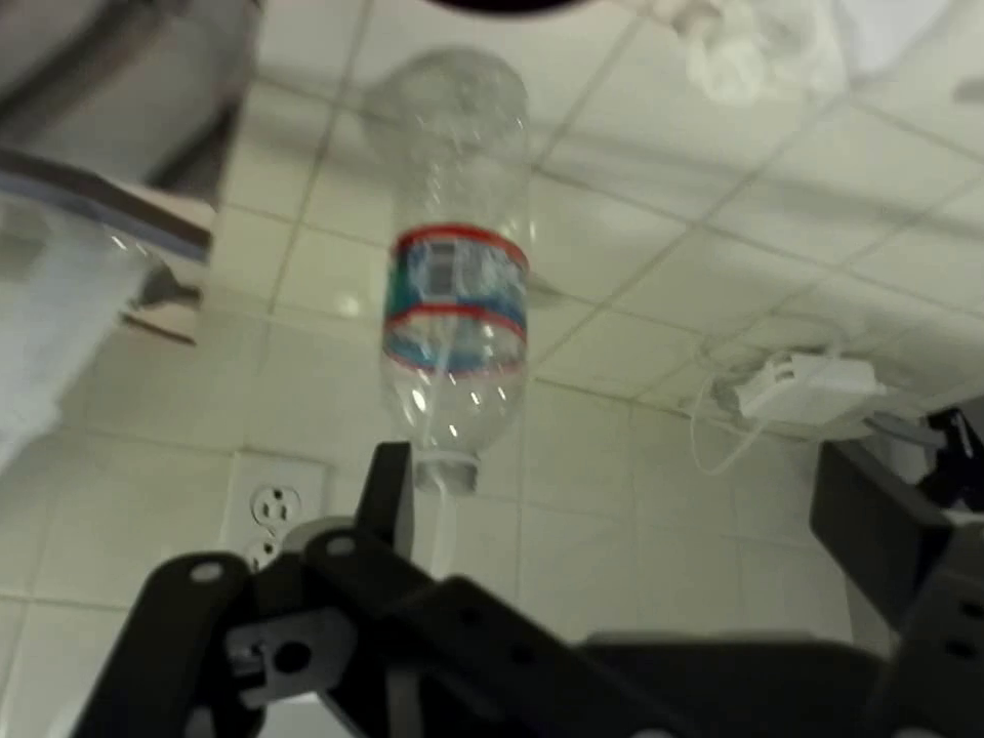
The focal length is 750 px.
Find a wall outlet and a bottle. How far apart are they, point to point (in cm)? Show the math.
Wall outlet: at (279, 485), depth ≈ 54.3 cm
Bottle: at (447, 106), depth ≈ 36.9 cm
Gap in the image plane ≈ 24.8 cm
Depth gap = 54.3 − 36.9 = 17.4 cm
Distance = √(gap in the image plane² + depth gap²) = √(24.8² + 17.4²) = 30.3 cm
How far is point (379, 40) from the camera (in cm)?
34.9
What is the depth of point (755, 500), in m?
0.720
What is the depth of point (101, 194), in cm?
24.4
